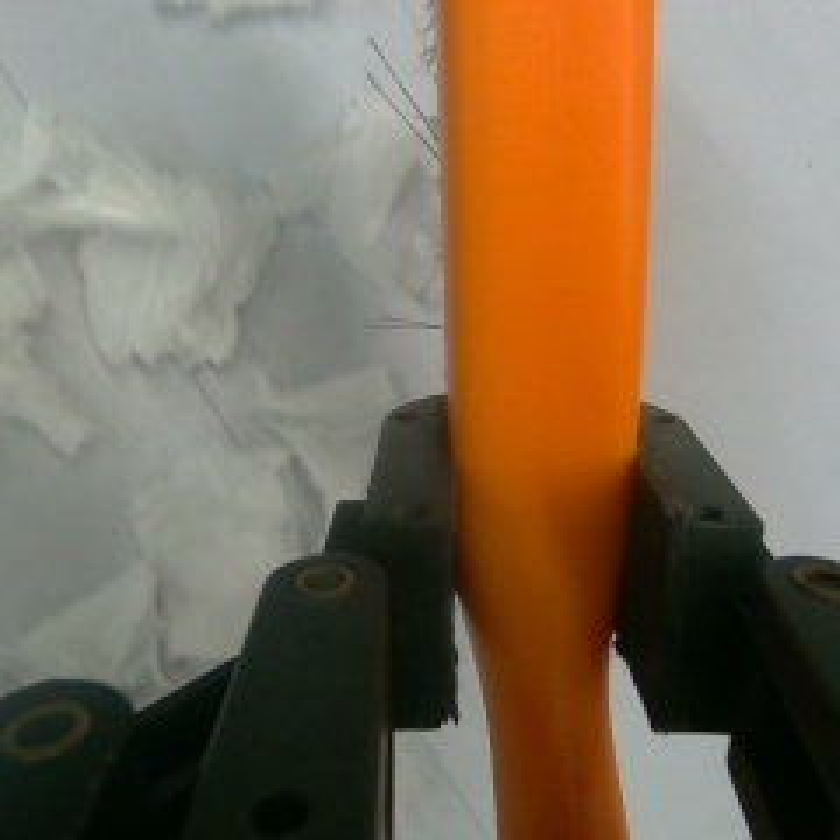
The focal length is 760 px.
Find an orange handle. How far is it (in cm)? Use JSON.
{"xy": [547, 61], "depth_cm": 7.7}
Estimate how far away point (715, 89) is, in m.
0.243
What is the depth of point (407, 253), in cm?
21.6
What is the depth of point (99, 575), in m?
0.189
